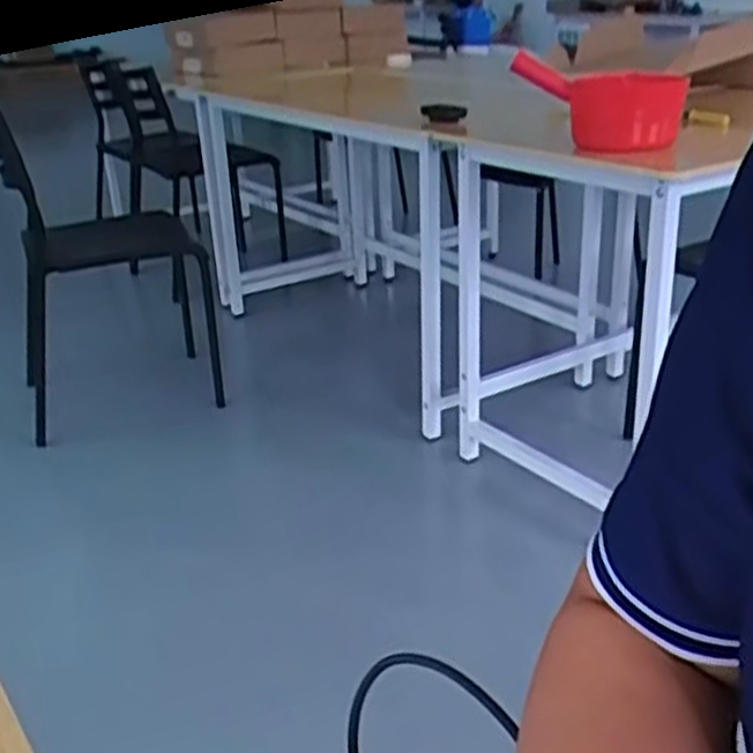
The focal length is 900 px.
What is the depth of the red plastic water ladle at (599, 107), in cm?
148.4
